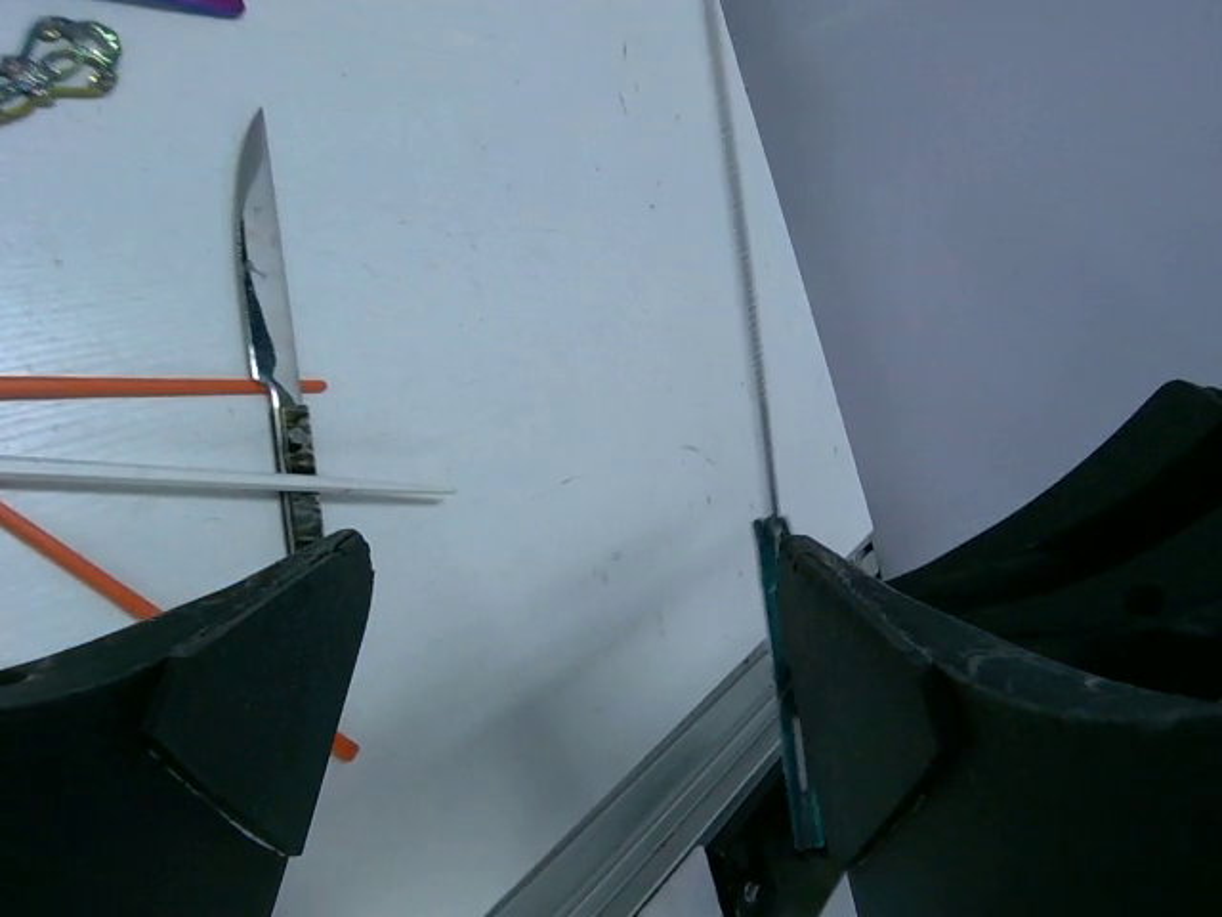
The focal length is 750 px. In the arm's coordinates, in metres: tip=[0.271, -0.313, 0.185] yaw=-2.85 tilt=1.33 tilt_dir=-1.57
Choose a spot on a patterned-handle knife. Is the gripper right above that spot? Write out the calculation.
Patterned-handle knife: at (260, 256)
Spot straight below the gripper: (213, 612)
Offset right in the image ≈ -0.006 m, ignoring height (the point only appears right of the landing spot because of the viewpoint)
Offset up in the image ≈ 0.136 m
Image right, in the arm's axes = (cos(yaw), sin(yaw)) = (cos(-2.85), sin(-2.85)) = (-0.958, -0.287)
Image up, in the arm's axes = (-sin(yaw), cos(yaw)) = (0.287, -0.958)
Move = offset right × image right + offset up × image up = -0.006 × (-0.958, -0.287) + 0.136 × (0.287, -0.958) = (0.045, -0.129) m
Goal = tip + move = (0.271, -0.313) + (0.045, -0.129) = (0.316, -0.442) m
Distance to move = √(0.045² + (-0.129)²) = 0.137 m
Lined up (within 0.02 m)? 0.137 ≥ 0.02, so no
